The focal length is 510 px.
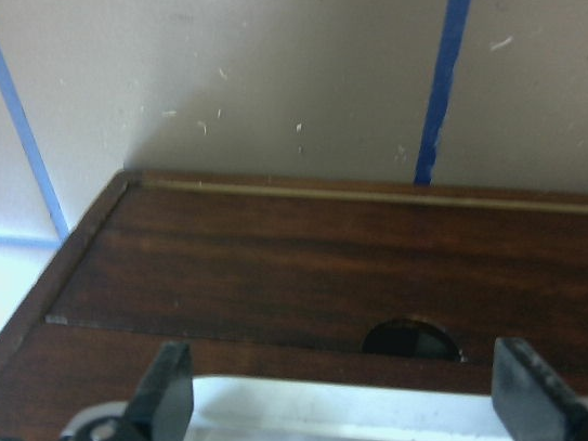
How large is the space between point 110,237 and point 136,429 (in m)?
0.173

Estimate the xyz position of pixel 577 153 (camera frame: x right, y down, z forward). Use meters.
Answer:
(0.149, -0.035, 0.261)

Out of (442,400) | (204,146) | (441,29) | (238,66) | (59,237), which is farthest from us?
(59,237)

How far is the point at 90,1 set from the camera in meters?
0.250

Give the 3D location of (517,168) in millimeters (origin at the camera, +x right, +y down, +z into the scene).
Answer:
(121, -28, 272)

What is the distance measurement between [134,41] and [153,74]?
0.060 ft

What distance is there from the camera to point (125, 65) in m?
0.269

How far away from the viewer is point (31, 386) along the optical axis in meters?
0.198

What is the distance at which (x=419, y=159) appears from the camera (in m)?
0.279

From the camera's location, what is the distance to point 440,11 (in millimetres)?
227

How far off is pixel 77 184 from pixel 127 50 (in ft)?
0.352

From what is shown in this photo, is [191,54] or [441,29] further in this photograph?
[191,54]

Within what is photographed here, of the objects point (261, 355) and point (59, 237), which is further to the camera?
point (59, 237)

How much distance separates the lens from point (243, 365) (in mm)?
199

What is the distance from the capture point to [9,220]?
362mm

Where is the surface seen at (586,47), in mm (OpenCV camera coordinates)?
(133, -79, 227)

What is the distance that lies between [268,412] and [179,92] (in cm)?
17.4

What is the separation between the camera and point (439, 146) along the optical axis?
27.1 cm

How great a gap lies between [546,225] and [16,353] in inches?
9.99

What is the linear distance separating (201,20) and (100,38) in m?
0.057

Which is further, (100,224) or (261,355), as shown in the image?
(100,224)

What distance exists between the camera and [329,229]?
264mm

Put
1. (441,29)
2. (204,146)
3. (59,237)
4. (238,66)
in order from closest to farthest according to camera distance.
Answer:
(441,29) < (238,66) < (204,146) < (59,237)
